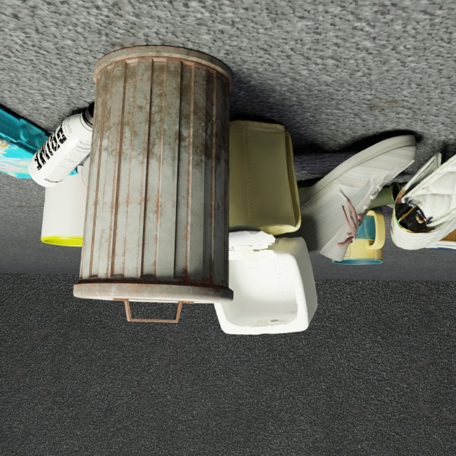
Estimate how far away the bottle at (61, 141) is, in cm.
60.6
